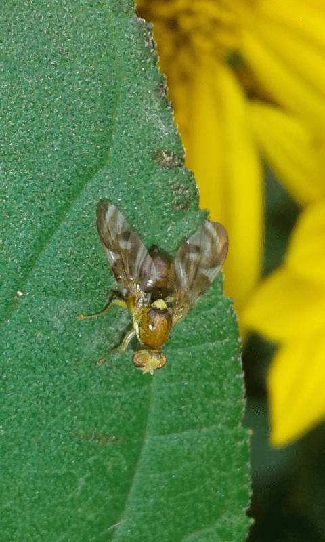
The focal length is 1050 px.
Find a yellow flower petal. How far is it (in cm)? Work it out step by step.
Pixel: (228, 172)
Opposite edges: (210, 66), (240, 308)
Apparent size = √((240 - 210)² + (308 - 66)²) = 244 px
Physical size ≈ 1.6 cm
Depth = focal length · physical size / apparent size = 1050 · 1.6 / 244 = 6.9 cm
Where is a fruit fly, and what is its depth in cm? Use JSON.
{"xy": [156, 280], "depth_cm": 5.3}
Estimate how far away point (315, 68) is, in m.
0.067
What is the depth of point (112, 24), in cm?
4.3
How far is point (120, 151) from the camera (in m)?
0.044
